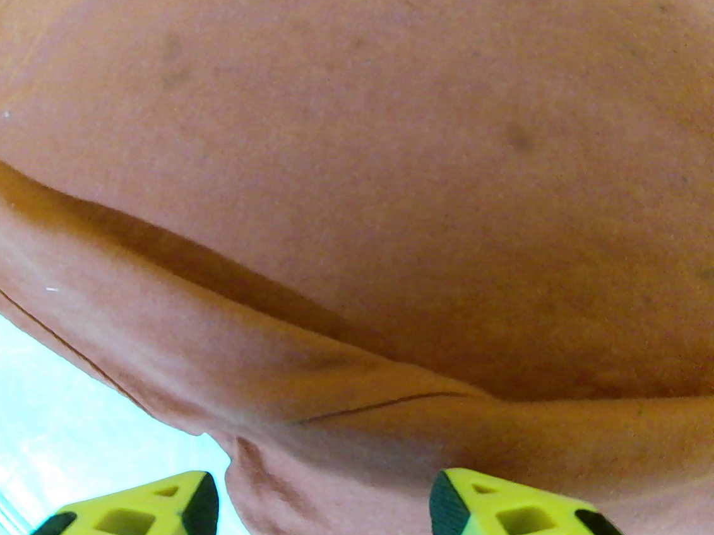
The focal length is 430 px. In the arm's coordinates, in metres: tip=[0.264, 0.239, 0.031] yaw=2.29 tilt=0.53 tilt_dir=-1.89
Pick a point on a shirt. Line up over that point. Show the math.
Shirt: at (348, 143)
Where the gripper would land: (338, 446)
Error right in the picture ≈ 0.000 m
Error up in the picture ≈ 0.082 m
Picture right, in the arm's axes = (cos(yaw), sin(yaw)) = (cos(2.29), sin(2.29)) = (-0.659, 0.752)
Picture up, in the arm's axes = (-sin(yaw), cos(yaw)) = (-0.752, -0.659)
Move = error right × picture right + error up × picture up = 0.000 × (-0.659, 0.752) + 0.082 × (-0.752, -0.659) = (-0.062, -0.054) m
New position = tip + move = (0.264, 0.239) + (-0.062, -0.054) = (0.202, 0.185) m
Distance to move = √((-0.062)² + (-0.054)²) = 0.082 m
Lined up before the move (within 0.02 m)? 0.082 ≥ 0.02, so no
